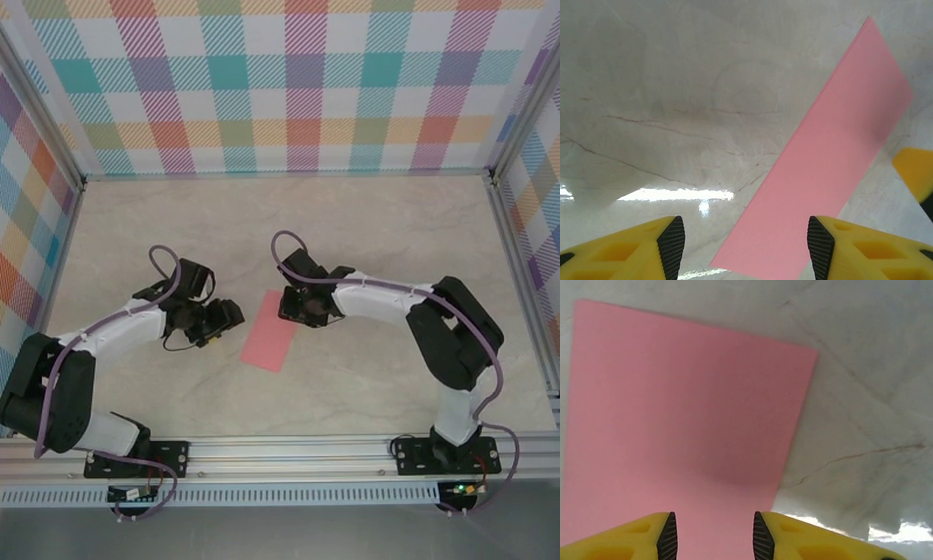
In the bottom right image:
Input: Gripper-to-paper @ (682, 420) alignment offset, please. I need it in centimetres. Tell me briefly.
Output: About 1.2 centimetres left and 1.9 centimetres up.
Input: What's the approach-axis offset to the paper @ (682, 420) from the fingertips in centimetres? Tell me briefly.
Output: Around 3.4 centimetres forward.
